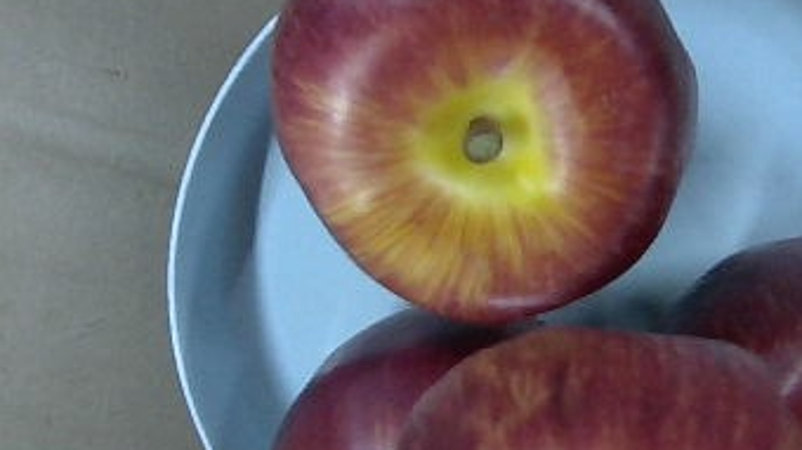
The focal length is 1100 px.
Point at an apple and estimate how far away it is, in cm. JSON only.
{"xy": [484, 88], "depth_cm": 17.9}
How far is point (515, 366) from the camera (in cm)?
13.6
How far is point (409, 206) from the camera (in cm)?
18.2
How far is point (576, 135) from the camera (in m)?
0.18
